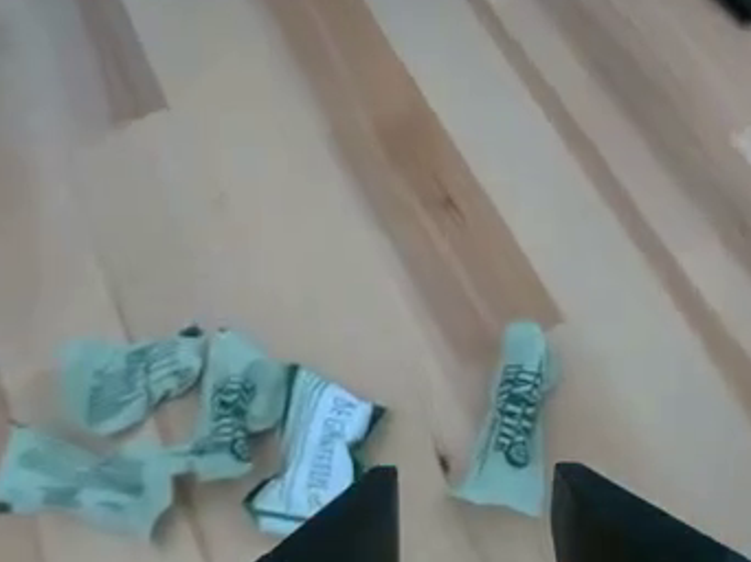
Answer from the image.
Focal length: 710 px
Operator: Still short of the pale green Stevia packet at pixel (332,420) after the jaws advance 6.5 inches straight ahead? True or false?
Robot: False
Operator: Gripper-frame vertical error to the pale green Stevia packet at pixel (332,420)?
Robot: Down: 1.2 inches
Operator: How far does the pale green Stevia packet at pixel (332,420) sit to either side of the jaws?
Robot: Left: 1.4 inches
